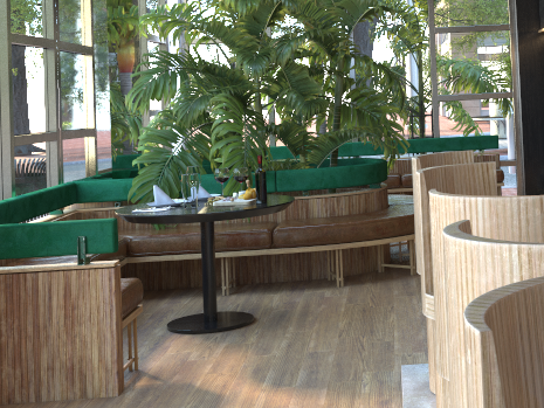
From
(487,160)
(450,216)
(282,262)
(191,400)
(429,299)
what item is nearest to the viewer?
(450,216)

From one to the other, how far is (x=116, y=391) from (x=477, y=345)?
14.4 ft

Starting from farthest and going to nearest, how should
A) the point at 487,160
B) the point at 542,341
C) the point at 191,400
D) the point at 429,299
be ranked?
the point at 487,160, the point at 191,400, the point at 429,299, the point at 542,341

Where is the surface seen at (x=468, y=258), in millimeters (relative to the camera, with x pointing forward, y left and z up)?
(1875, -351, -102)

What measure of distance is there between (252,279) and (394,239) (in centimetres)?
116

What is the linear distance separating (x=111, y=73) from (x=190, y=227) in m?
1.39

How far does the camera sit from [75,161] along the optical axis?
8.40m

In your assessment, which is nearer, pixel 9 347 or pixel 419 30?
pixel 9 347

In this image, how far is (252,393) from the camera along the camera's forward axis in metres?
5.23

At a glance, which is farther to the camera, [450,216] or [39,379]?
[39,379]

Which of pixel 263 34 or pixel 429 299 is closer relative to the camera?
pixel 429 299

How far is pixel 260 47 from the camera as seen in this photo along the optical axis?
8.69 metres

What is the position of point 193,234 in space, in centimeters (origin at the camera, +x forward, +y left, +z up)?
(774, 54, -20)

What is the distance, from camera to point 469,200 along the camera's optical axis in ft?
8.54

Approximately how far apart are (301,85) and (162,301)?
2041 mm

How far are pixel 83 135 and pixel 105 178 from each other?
0.37 meters

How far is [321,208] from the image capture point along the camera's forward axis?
815 cm

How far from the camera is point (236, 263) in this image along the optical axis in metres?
8.23

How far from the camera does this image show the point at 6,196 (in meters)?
7.40

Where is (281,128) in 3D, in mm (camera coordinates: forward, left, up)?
(8470, -69, 605)

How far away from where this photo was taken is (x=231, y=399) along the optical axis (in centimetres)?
516

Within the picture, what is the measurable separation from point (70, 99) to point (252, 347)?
10.1ft

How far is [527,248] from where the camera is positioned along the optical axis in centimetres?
177
